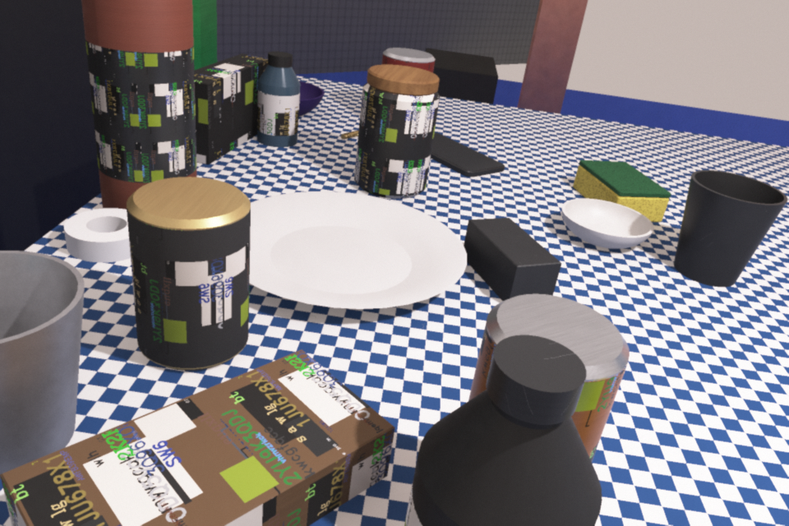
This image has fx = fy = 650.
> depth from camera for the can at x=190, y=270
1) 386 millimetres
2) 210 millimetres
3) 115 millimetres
1) 386 millimetres
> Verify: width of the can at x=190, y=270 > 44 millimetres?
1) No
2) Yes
2) Yes
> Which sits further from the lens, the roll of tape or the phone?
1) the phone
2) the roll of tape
1) the phone
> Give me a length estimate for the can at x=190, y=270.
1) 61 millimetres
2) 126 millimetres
2) 126 millimetres
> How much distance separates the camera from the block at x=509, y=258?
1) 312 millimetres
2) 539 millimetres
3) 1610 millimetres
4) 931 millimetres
2) 539 millimetres
